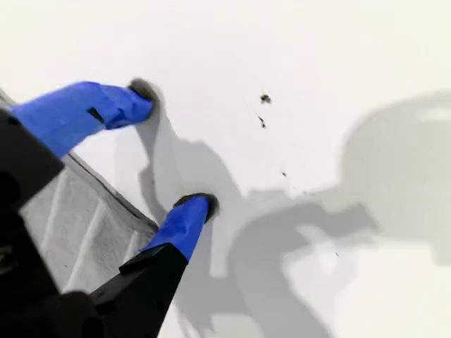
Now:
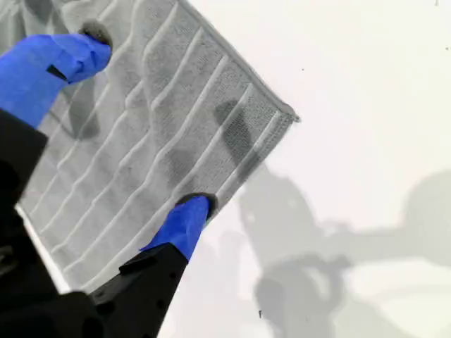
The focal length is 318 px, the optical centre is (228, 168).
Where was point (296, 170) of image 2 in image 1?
hidden
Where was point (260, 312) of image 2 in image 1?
out of view
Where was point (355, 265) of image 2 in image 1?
out of view
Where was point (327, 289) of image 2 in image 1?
out of view
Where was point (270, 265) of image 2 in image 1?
out of view
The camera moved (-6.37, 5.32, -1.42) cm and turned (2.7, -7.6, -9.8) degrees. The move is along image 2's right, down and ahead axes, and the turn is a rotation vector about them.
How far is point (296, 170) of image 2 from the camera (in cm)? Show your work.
Same point in image 1: hidden, so can't triangulate
Estimated depth ≈ 18.4 cm
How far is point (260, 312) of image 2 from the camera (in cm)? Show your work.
Same point in image 1: out of view, so can't triangulate
Estimated depth ≈ 20.9 cm
